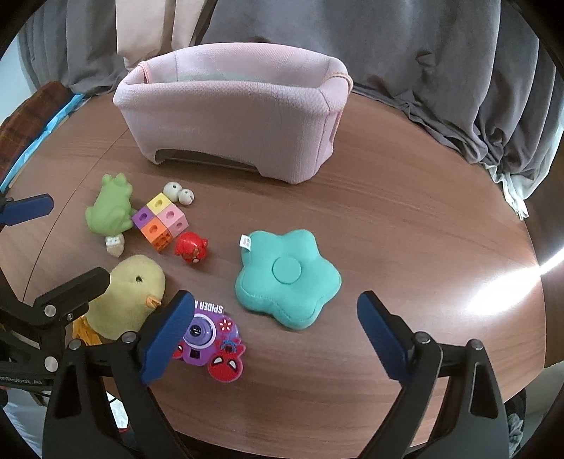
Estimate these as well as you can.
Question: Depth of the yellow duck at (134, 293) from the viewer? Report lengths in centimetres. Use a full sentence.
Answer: The yellow duck at (134, 293) sits 11.7 cm from the camera.

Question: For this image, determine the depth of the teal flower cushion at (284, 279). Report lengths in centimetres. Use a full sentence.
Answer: The teal flower cushion at (284, 279) lies at roughly 14.7 cm from the camera.

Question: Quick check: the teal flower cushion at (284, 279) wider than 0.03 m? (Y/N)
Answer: Y

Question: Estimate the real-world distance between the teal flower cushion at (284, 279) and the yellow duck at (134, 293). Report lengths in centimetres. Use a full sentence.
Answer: The distance separating the teal flower cushion at (284, 279) and the yellow duck at (134, 293) is roughly 10.5 cm.

